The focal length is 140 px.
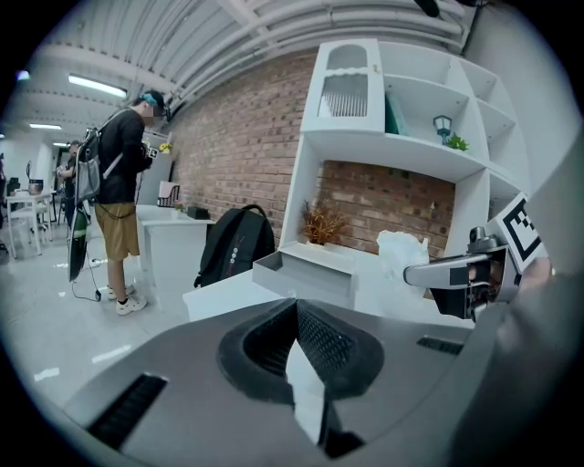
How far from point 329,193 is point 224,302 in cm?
69.8

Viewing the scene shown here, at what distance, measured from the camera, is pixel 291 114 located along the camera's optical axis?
804mm

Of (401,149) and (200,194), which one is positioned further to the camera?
(200,194)

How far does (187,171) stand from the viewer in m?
1.416

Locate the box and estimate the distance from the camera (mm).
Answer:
(306, 271), 425 mm

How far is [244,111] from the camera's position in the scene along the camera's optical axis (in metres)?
0.987

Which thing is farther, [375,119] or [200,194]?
[200,194]

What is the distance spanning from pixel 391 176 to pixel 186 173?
2106 millimetres

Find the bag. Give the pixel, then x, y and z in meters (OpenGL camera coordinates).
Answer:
[401,255], at (0.148, -0.033, -0.158)

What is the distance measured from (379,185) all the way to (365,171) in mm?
106

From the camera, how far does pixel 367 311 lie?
0.290 metres

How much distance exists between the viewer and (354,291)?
381 mm

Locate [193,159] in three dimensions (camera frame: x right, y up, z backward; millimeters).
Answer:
(-1212, 887, -1348)

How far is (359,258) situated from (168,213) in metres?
1.551

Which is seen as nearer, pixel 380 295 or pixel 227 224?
pixel 380 295

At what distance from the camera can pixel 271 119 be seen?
2.864ft

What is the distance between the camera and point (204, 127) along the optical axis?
1.259 metres

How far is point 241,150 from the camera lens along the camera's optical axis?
1004mm

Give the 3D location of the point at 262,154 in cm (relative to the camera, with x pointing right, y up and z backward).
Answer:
(-22.8, 56.7, -91.9)
